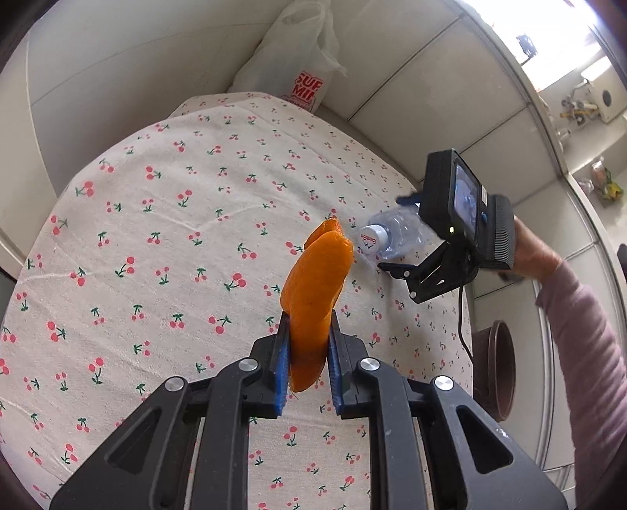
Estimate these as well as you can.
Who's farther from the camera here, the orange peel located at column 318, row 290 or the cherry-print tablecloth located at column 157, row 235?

The cherry-print tablecloth is deeper.

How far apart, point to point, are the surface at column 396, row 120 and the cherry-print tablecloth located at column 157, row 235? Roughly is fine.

Looks like 875 mm.

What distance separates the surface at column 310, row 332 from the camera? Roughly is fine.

91 mm, roughly.

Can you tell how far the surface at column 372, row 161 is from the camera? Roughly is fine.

It's roughly 381 mm from the lens.

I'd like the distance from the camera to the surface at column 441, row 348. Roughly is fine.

It's 297 mm away.

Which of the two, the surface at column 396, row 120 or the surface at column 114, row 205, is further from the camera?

The surface at column 396, row 120 is further.

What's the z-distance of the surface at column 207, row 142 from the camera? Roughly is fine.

Looks like 215 mm.

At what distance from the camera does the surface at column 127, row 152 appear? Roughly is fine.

Approximately 152 mm.

